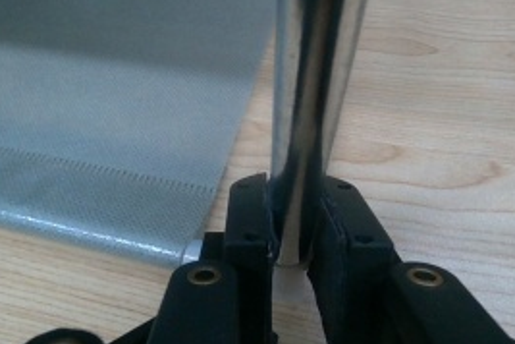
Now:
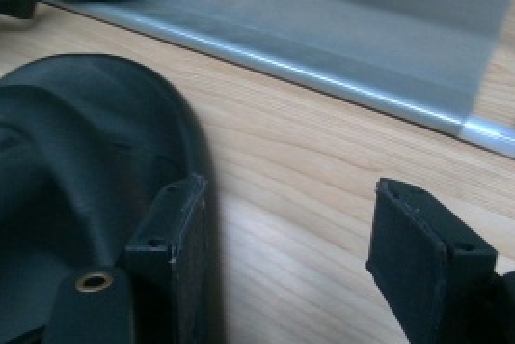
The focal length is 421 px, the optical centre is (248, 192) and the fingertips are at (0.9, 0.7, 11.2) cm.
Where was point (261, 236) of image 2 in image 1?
out of view
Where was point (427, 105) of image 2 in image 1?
[135, 232]
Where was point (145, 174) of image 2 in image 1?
out of view
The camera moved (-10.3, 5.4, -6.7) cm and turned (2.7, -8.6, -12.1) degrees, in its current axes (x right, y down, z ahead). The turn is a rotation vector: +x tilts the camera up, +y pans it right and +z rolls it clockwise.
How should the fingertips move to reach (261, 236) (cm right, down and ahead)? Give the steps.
Same point in image 1: out of view, so can't triangulate
Estimated depth ≈ 17.2 cm
Right of the camera = (x − centre x) × depth / focal length = (261 − 248) × 17.2 / 421 = 0.5 cm
Down from the camera = (y − centre y) × depth / focal length = (236 − 192) × 17.2 / 421 = 1.8 cm
Offset = (right, down, depth) − fingertips = (0.5, 1.8, 17.2) − (0.9, 0.7, 11.2) = (-0.4, 1.1, 6.0) cm
Is that point where the fingertips would close? no
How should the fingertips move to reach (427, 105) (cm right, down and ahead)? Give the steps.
Same point in image 1: (135, 232)
Lens distortion: small
Corrected for the turn = (135, 232) rotated by (-2.7, 8.6, 12.1) degrees = (192, 233)
Shift in x = 192 − 427 = -235 px
Pixels from centre = 192 − 248 = -56 px
Depth = (focal length × move right − pixels from centre × move ahead) / shift = (421 × (-10.3) − (-56) × (-6.7)) / (-235) = (-4336.3 − 375.2) / (-235) = -4711.5 / (-235) = 20.0 cm
Right of the camera = (x − centre x) × depth / focal length = (427 − 248) × 20.0 / 421 = 8.5 cm
Down from the camera = (y − centre y) × depth / focal length = (105 − 192) × 20.0 / 421 = -4.1 cm
Offset = (right, down, depth) − fingertips = (8.5, -4.1, 20.0) − (0.9, 0.7, 11.2) = (7.6, -4.8, 8.8) cm
Is that point where the fingertips would close? no
